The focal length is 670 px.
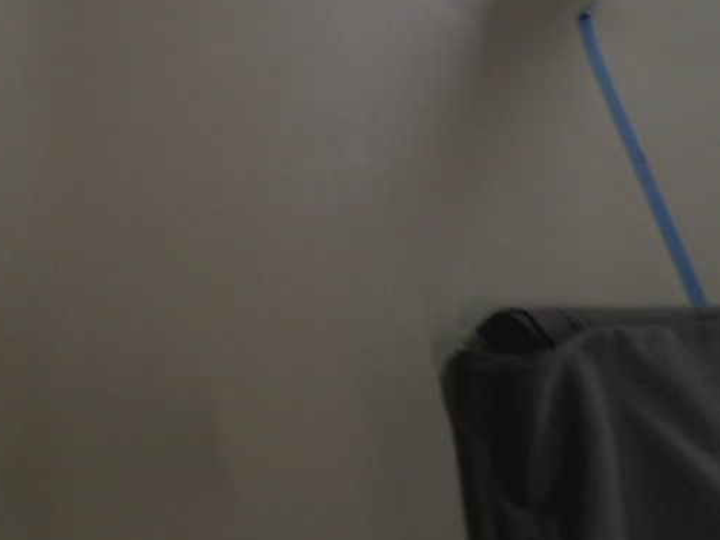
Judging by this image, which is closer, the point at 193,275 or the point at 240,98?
the point at 193,275

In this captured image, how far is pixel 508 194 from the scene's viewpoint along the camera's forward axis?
1.117 feet

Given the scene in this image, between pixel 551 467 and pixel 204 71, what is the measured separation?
0.795 ft

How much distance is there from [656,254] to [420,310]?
13.5 cm

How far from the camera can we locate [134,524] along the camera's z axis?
0.24 meters

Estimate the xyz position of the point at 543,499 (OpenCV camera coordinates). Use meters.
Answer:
(0.074, 0.092, 0.276)

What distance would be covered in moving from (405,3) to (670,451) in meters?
0.27

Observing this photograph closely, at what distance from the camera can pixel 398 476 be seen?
0.876 ft

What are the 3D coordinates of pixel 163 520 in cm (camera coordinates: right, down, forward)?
(-7.1, 9.0, 23.9)

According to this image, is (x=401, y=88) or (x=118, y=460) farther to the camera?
(x=401, y=88)

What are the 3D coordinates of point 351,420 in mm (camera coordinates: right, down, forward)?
(-4, 61, 272)

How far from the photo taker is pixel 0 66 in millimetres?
299

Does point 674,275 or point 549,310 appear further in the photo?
point 674,275

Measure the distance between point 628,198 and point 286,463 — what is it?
0.23 meters

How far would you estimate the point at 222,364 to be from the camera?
268mm

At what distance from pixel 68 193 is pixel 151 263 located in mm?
49

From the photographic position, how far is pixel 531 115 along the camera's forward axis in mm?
368

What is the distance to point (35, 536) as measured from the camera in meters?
0.23

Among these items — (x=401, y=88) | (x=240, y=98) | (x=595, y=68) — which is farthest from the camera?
(x=595, y=68)

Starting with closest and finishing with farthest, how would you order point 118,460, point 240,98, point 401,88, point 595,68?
point 118,460, point 240,98, point 401,88, point 595,68

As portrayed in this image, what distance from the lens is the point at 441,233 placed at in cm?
32.1

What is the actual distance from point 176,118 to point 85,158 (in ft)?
0.15

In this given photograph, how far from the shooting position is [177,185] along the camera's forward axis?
297 mm
